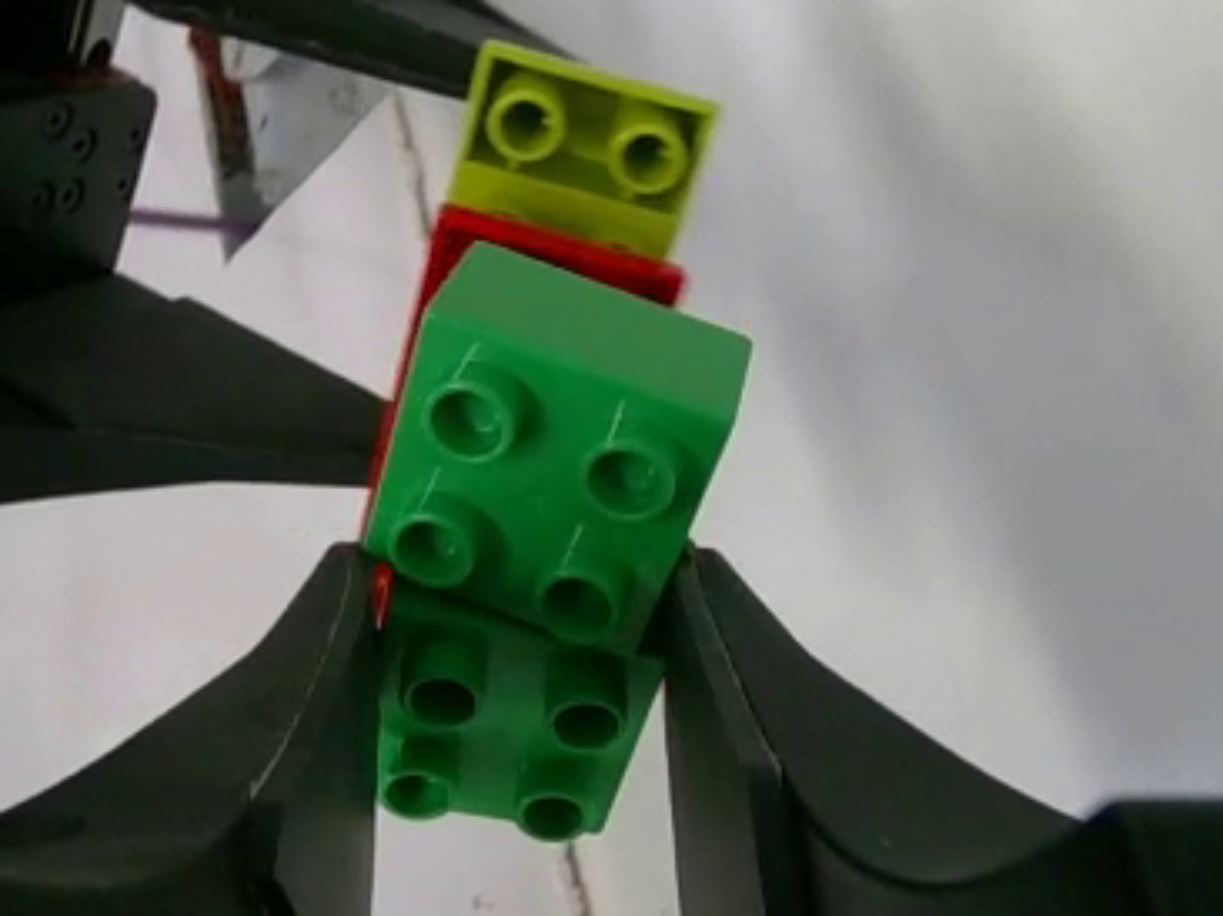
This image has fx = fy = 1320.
Q1. With scissors working down from the picture's top, which of the dark green lego at pixel x=509, y=723 or the lime green lego at pixel x=589, y=155 do they reach first?
A) the lime green lego
B) the dark green lego
A1. A)

Q2. If a gradient fades the image to black at its bottom edge, which of the lime green lego at pixel x=589, y=155 or the dark green lego at pixel x=509, y=723 would be dimmed more?
A) the lime green lego
B) the dark green lego
A2. B)

